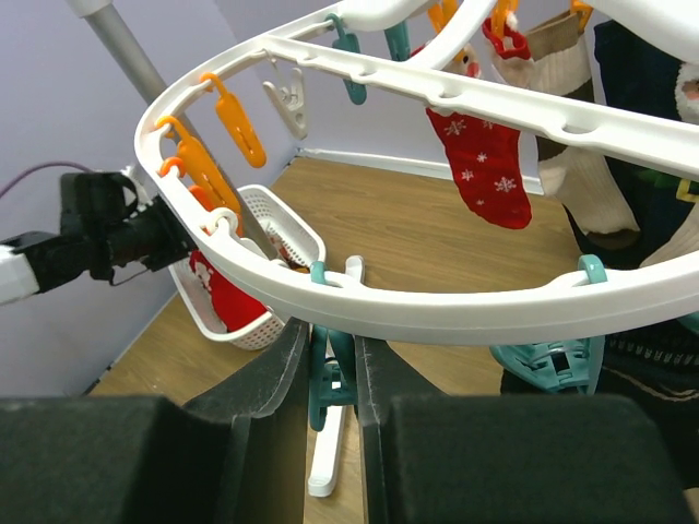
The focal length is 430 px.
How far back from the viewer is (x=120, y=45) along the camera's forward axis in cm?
27.4

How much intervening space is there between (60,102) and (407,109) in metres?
0.583

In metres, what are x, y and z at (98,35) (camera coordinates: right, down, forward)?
(-0.161, -0.145, 0.269)

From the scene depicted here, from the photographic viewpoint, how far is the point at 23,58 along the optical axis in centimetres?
62.5

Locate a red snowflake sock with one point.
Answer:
(486, 164)

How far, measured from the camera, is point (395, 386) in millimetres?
84

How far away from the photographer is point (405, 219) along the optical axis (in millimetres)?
787

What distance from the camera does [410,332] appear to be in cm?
10.4

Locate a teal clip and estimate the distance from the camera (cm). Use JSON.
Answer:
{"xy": [328, 382], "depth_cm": 12.7}

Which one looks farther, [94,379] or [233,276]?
[94,379]

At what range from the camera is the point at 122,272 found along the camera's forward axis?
0.836 m

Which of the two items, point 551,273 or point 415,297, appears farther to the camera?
point 551,273

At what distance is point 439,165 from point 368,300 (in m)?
0.793

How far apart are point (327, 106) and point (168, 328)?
559 mm

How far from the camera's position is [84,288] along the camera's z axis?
0.785 meters

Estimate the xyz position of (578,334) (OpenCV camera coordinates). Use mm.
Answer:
(50, 16, 95)

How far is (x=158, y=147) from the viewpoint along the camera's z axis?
0.701 ft

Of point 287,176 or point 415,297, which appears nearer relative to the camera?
point 415,297

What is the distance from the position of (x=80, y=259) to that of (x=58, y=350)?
1.282 ft
